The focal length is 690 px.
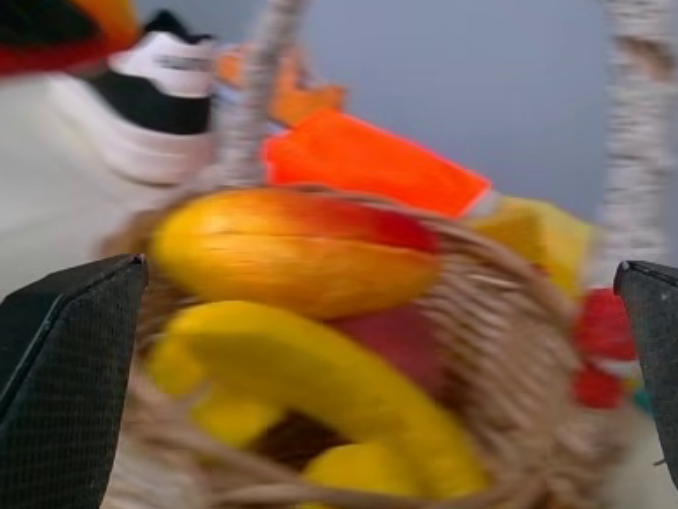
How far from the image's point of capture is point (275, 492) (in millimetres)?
173

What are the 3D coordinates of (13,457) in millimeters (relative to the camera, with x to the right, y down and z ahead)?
(-29, 18, 60)

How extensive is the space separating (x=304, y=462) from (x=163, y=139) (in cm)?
33.4

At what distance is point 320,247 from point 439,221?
0.072 m

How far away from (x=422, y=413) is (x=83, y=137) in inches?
15.75

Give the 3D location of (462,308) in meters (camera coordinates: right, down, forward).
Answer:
(0.056, 0.025, 0.321)

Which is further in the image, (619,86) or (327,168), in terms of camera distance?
(327,168)

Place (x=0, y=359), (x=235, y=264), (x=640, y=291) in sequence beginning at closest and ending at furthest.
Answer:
(x=0, y=359) < (x=640, y=291) < (x=235, y=264)

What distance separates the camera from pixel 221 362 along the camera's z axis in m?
0.244

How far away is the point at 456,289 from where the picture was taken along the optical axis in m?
0.320

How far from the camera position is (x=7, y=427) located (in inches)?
2.34

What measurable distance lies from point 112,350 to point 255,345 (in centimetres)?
16.0

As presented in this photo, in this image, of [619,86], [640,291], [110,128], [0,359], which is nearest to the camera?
[0,359]

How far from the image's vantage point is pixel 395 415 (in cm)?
26.4

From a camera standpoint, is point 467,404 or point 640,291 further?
point 467,404

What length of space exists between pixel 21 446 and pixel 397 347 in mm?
240

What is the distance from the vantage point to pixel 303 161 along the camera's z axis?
0.529 metres

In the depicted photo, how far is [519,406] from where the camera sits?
0.295 meters

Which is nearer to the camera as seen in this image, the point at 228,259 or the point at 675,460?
the point at 675,460

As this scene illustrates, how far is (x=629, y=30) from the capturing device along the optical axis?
0.165 metres

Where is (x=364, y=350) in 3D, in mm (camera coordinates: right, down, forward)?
(9, 37, 268)

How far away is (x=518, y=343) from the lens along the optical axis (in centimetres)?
29.5

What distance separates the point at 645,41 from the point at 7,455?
0.162 meters
